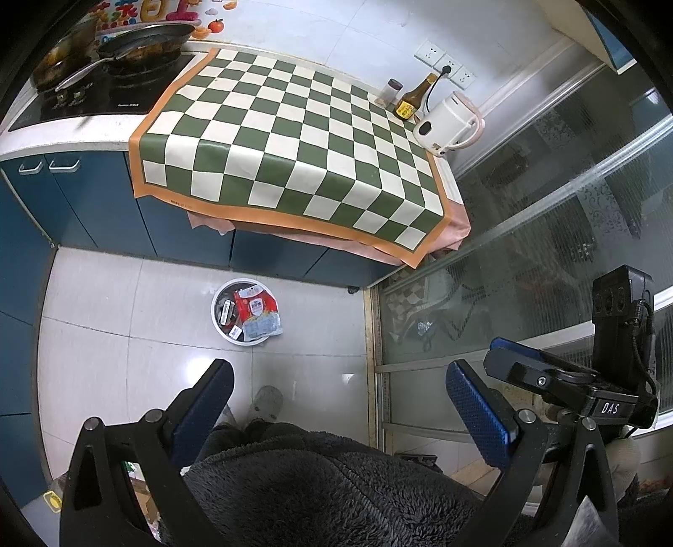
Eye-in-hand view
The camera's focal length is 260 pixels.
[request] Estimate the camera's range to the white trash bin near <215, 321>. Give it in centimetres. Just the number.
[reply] 85.1
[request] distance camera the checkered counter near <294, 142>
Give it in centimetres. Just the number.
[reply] 52.3
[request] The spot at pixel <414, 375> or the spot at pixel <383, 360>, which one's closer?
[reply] spot at pixel <414, 375>
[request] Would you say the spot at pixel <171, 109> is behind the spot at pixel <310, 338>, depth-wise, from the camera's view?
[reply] no
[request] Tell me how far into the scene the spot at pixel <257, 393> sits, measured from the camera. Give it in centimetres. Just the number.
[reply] 101.4
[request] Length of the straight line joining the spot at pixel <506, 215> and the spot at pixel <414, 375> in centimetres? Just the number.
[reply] 78.4
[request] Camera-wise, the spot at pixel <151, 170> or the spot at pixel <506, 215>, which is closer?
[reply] spot at pixel <151, 170>
